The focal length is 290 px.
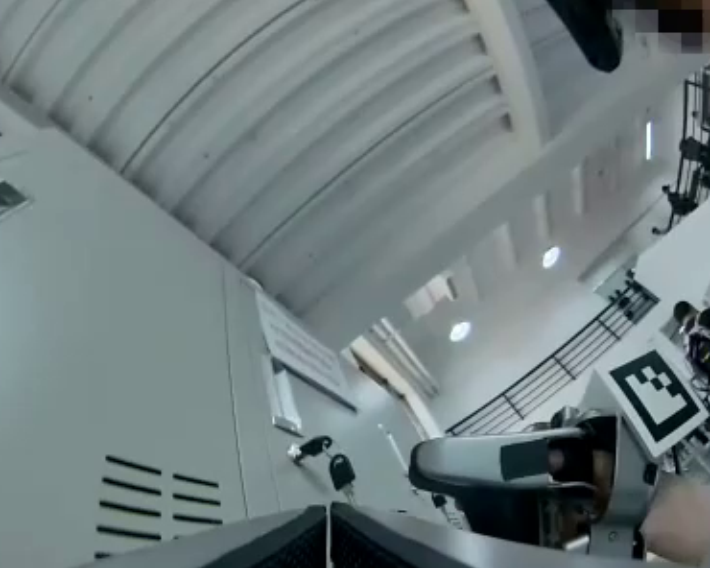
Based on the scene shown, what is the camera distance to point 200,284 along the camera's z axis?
0.292 m

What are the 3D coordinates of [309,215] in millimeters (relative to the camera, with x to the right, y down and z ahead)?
(-227, -358, 1530)

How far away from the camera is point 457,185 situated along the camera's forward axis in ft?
5.736

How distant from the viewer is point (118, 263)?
193 mm

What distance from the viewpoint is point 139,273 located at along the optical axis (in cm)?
20.9

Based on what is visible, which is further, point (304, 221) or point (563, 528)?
point (304, 221)

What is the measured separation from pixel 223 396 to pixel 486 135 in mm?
1974

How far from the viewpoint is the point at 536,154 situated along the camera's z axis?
5.131 feet

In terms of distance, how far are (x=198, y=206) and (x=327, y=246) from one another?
0.701 metres

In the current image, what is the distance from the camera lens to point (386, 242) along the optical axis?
175.8cm

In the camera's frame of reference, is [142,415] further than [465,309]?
No

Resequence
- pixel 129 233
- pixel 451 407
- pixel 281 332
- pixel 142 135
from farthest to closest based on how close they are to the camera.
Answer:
pixel 451 407 > pixel 142 135 > pixel 281 332 > pixel 129 233

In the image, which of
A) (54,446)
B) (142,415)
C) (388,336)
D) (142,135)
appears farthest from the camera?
(388,336)

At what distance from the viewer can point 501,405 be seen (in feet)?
18.568

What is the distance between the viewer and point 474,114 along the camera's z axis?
1576 millimetres

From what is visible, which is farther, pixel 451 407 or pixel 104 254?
pixel 451 407

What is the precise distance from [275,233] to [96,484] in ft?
4.916

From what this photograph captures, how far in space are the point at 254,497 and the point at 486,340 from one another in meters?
7.138

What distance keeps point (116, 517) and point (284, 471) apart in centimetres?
13.1

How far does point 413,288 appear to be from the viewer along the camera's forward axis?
168.7 cm

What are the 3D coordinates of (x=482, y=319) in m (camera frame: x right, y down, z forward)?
(3.056, 0.749, 6.768)

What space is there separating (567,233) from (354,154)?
6.493 metres

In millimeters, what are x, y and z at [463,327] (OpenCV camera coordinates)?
(2430, 891, 6353)
